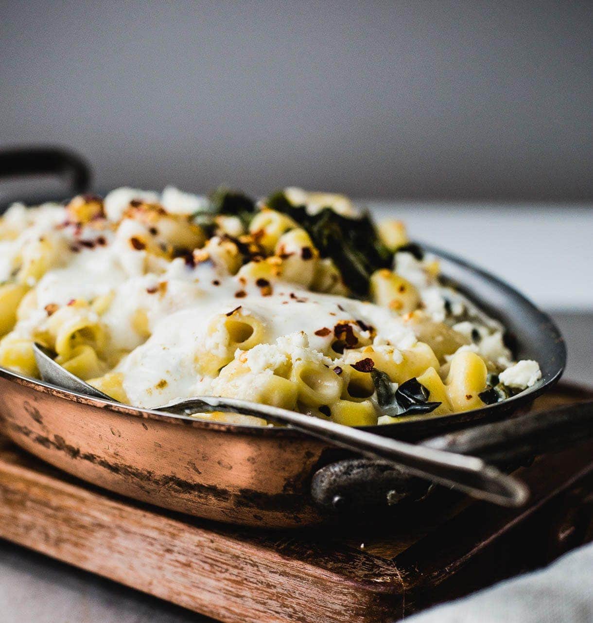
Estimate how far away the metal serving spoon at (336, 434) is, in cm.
47.2
